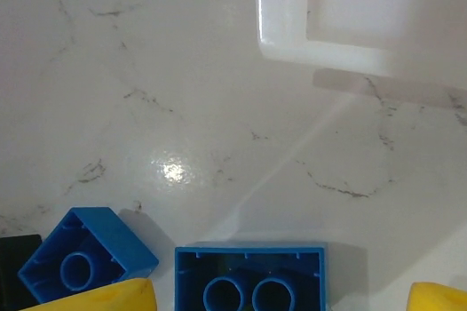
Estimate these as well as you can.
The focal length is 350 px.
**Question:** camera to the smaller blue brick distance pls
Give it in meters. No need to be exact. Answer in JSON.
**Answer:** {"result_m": 0.12}

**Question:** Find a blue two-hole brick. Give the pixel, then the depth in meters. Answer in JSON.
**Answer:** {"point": [250, 299], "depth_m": 0.11}

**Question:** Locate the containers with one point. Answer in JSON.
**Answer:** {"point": [422, 23]}

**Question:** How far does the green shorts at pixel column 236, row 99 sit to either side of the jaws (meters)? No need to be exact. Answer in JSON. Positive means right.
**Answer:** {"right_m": null}

